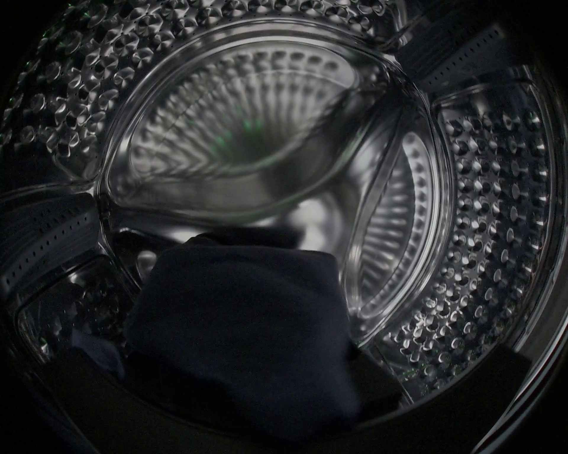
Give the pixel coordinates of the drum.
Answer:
(491, 207)

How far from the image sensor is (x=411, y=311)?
18.7 cm

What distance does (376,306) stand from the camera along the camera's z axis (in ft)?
0.67

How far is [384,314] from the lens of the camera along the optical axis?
208 millimetres

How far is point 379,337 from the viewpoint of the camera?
0.643 feet

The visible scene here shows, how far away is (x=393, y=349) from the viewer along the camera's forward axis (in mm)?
170

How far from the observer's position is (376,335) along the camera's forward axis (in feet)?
0.65

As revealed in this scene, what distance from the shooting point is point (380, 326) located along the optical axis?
203 mm

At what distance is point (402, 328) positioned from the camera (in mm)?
182
